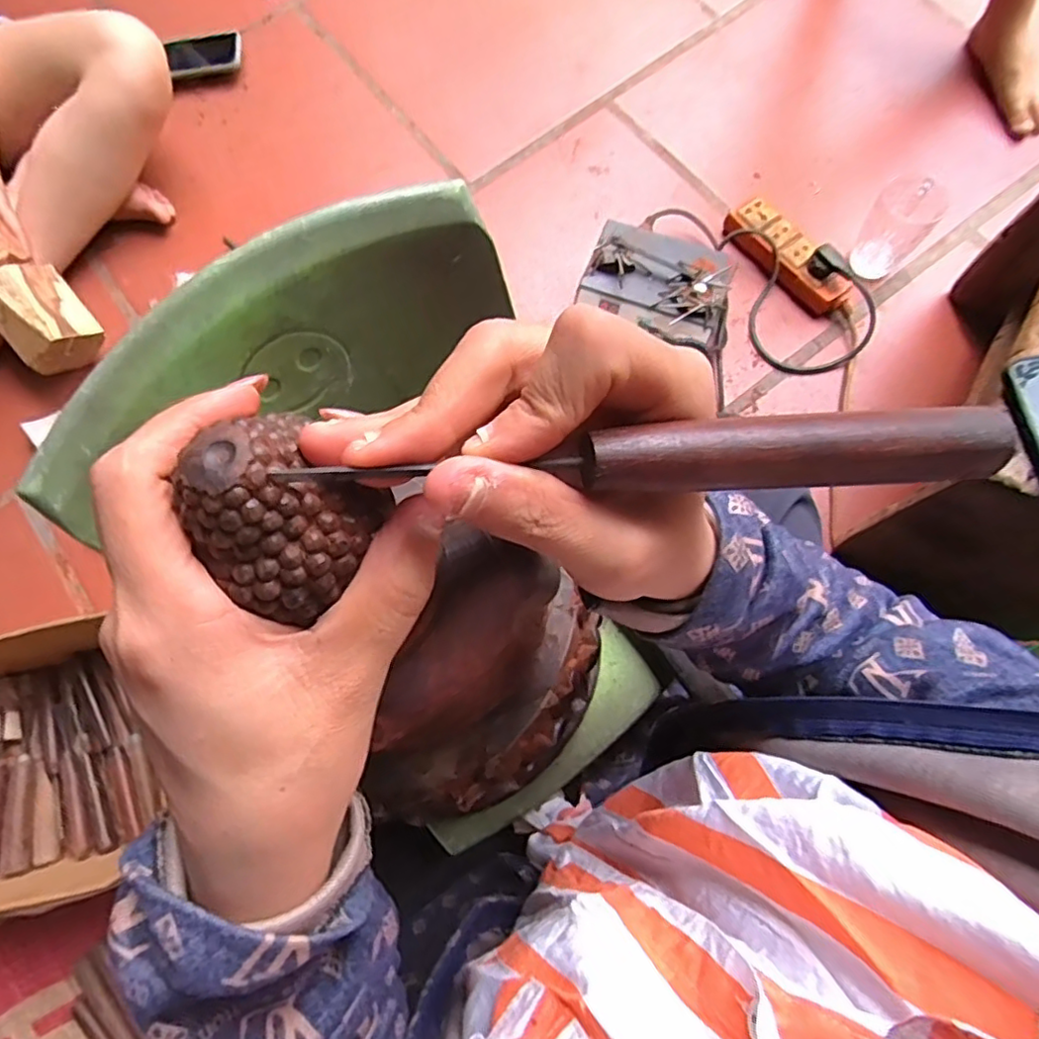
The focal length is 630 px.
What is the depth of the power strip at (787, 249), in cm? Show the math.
Opposite edges: (732, 209), (842, 307)
Physical span ≈ 19.6 cm
Apparent span = sqrt((842 - 732)^2 + (307 - 209)^2) = 147 px
Depth = focal length * physical span / apparent span = 630 * 19.6 / 147 = 84.0 cm
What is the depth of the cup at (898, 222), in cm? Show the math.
Opposite edges: (935, 179), (856, 274)
Physical span ≈ 15.9 cm
Apparent span = sqrt((935 - 856)^2 + (274 - 179)^2) = 124 px
Depth = focal length * physical span / apparent span = 630 * 15.9 / 124 = 80.8 cm
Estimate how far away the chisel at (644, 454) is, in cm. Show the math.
Opposite edges: (270, 477), (1019, 441)
Physical span ≈ 18.7 cm
Apparent span = sqrt((1019 - 270)^2 + (477 - 441)^2) = 750 px
Depth = focal length * physical span / apparent span = 630 * 18.7 / 750 = 15.7 cm
